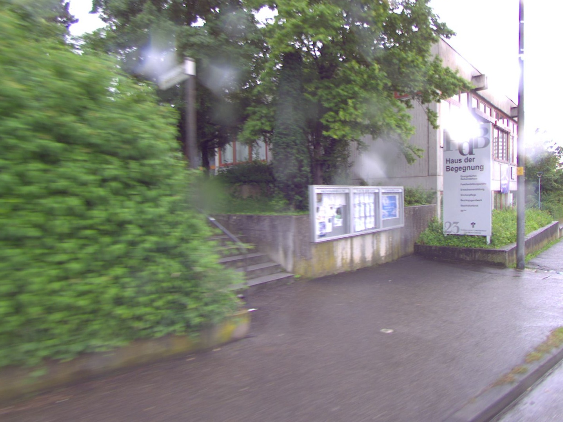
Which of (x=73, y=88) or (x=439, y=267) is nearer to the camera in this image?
(x=73, y=88)

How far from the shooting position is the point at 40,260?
121 inches

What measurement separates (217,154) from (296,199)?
9.06 meters

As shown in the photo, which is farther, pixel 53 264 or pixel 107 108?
pixel 107 108

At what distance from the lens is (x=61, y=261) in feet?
10.3

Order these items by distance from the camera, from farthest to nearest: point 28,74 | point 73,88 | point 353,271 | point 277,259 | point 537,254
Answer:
1. point 537,254
2. point 353,271
3. point 277,259
4. point 73,88
5. point 28,74

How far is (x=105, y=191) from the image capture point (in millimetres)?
3511

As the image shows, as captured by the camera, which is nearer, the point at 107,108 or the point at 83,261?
the point at 83,261

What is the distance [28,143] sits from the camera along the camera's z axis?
10.3 ft

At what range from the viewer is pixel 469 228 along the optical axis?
10.8 m

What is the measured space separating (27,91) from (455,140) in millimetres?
10529

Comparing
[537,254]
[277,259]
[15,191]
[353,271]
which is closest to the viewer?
[15,191]

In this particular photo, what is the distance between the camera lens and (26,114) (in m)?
3.18

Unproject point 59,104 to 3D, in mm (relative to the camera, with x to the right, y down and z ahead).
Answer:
(-1848, -853, 3378)

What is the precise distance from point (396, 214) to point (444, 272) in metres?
2.29

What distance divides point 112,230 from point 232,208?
5863 millimetres

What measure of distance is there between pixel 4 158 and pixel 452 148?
10.7 metres

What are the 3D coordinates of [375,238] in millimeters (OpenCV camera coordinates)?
(2317, 640, 9437)

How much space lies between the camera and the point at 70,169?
3.16m

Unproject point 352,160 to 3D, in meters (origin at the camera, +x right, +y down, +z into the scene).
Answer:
(2.52, -1.71, 13.53)

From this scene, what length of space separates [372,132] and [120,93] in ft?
30.1

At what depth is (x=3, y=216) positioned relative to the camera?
3002 millimetres

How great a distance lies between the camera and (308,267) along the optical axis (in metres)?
7.43
